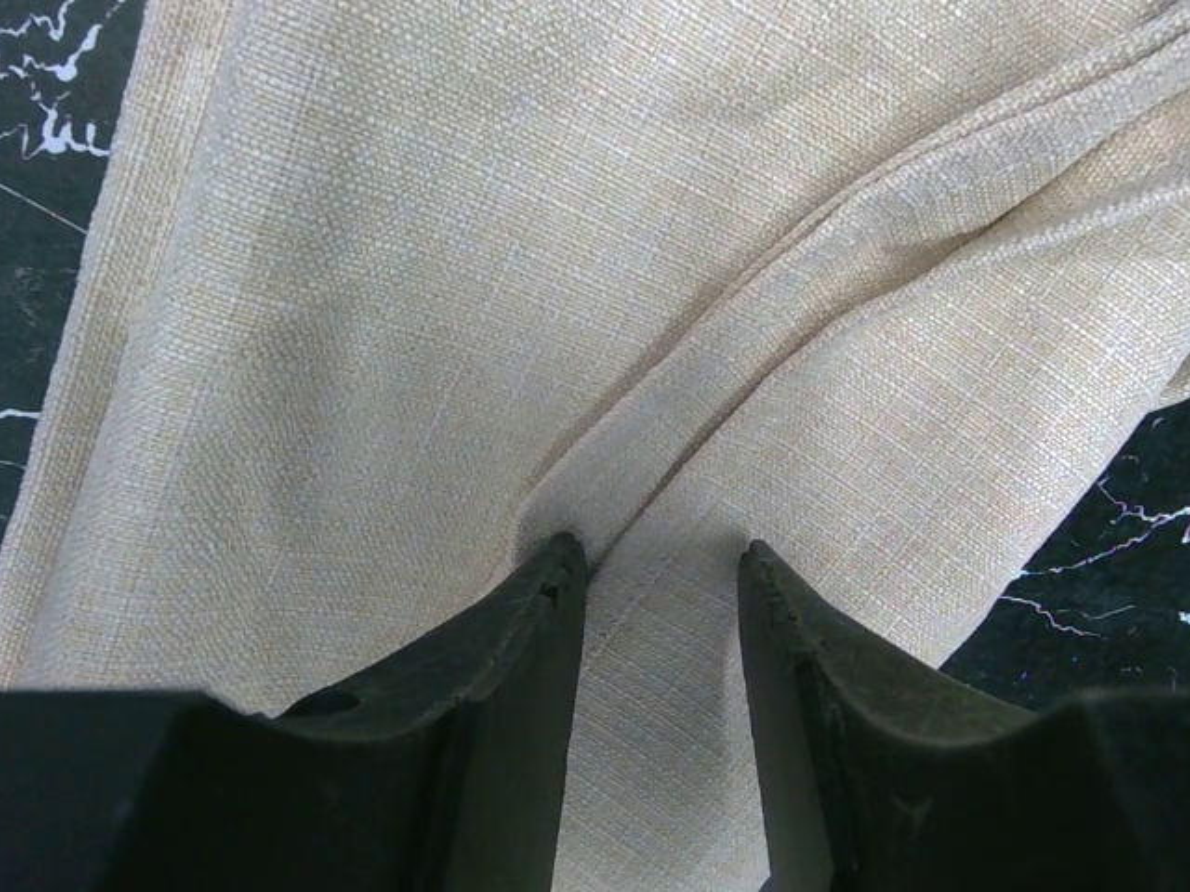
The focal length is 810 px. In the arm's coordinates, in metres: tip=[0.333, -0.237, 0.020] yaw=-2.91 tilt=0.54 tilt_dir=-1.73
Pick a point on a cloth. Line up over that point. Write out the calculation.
Cloth: at (675, 277)
Going straight down, the gripper lands at: (656, 549)
Error right in the image ≈ 0.003 m
Error up in the image ≈ 0.051 m
Image right, in the arm's axes = (cos(yaw), sin(yaw)) = (cos(-2.91), sin(-2.91)) = (-0.973, -0.230)
Image up, in the arm's axes = (-sin(yaw), cos(yaw)) = (0.230, -0.973)
Move = error right × image right + error up × image up = 0.003 × (-0.973, -0.230) + 0.051 × (0.230, -0.973) = (0.009, -0.050) m
New position = tip + move = (0.333, -0.237) + (0.009, -0.050) = (0.342, -0.287) m
Distance to move = √(0.009² + (-0.050)²) = 0.051 m
Lined up before moving (within 0.02 m)? 0.051 ≥ 0.02, so no
